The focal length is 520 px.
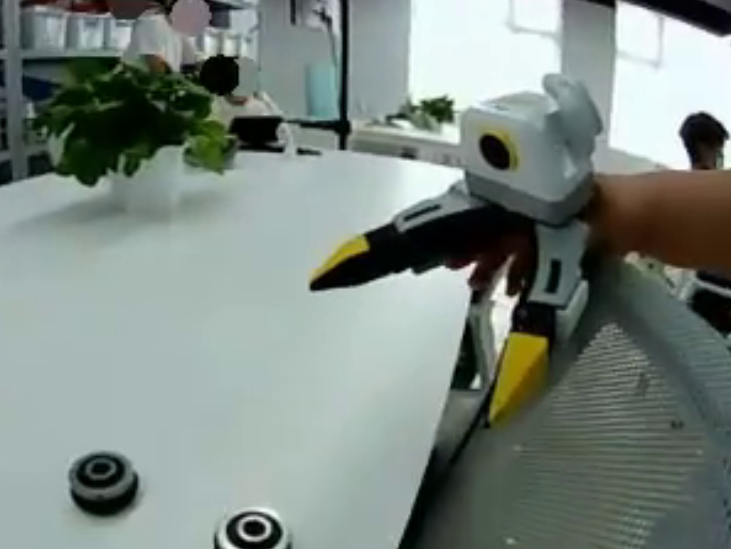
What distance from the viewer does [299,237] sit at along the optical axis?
827 millimetres

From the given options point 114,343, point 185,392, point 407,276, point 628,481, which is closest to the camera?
point 628,481

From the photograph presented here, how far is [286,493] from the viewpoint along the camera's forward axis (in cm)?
31.1

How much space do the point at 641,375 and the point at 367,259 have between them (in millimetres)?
187

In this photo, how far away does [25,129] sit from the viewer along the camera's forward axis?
221.2cm

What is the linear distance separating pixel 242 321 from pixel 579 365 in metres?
0.348

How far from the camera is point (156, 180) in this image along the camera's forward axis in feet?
2.935

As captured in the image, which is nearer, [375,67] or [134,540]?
[134,540]

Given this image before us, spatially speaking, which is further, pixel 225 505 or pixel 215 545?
pixel 225 505

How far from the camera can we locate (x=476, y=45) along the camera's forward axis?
17.063 feet

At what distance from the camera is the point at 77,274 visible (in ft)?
1.985

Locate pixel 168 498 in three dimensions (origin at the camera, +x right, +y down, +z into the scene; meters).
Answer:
(-0.119, 0.139, 0.286)

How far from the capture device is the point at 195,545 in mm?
256

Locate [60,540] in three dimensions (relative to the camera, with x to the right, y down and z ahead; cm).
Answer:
(-16.9, 15.2, 23.2)

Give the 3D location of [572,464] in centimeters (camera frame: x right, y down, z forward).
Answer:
(11.5, 9.2, 25.0)

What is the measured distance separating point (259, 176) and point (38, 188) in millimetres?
565

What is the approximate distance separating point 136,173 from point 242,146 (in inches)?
44.05

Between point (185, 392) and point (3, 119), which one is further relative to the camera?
point (3, 119)

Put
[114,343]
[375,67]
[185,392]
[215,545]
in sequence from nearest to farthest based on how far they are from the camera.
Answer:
[215,545] < [185,392] < [114,343] < [375,67]

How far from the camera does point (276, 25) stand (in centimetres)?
531.6

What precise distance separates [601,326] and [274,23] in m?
5.855

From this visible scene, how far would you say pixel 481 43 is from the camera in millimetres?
5181

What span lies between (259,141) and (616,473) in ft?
6.470
